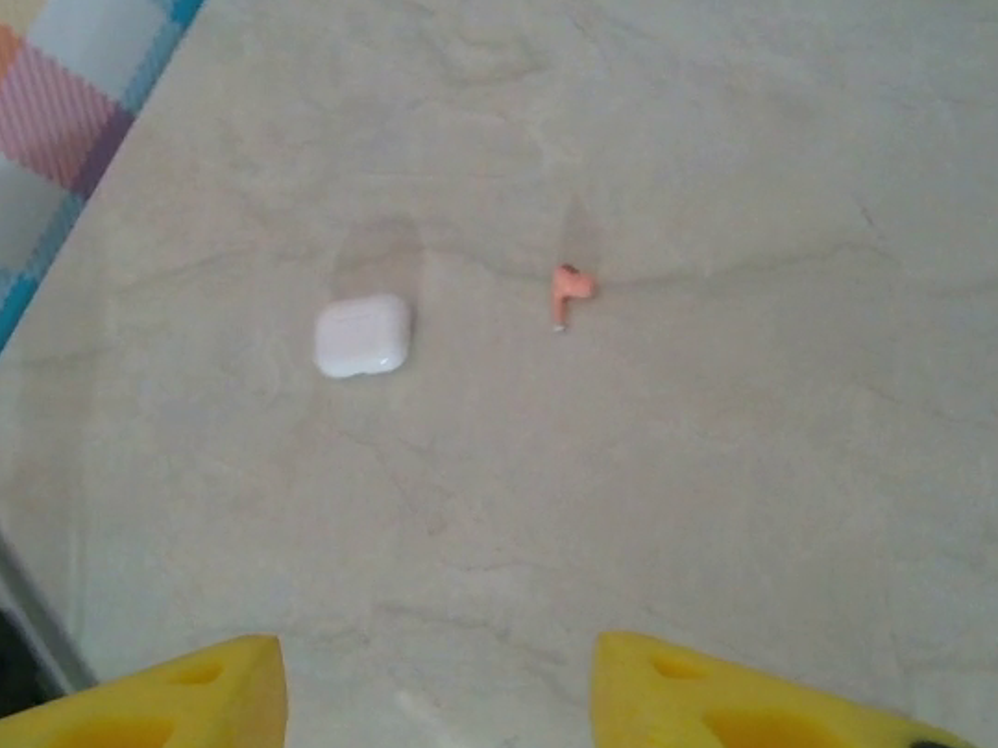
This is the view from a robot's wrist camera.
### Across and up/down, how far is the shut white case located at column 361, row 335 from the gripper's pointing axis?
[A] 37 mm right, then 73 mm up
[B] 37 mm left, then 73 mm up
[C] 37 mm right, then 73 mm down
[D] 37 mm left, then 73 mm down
D

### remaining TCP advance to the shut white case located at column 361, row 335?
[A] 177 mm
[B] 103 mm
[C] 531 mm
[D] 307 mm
D

